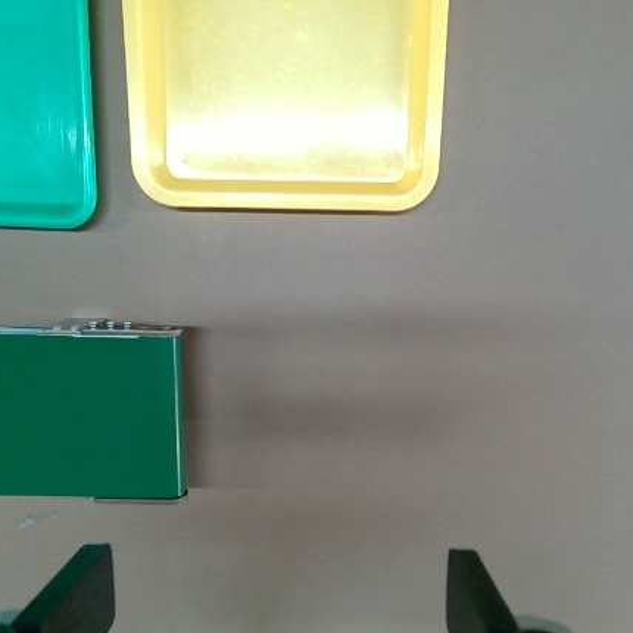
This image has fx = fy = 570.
fingers to the yellow tray @ (290, 103) forward along the approach axis - 15 in.
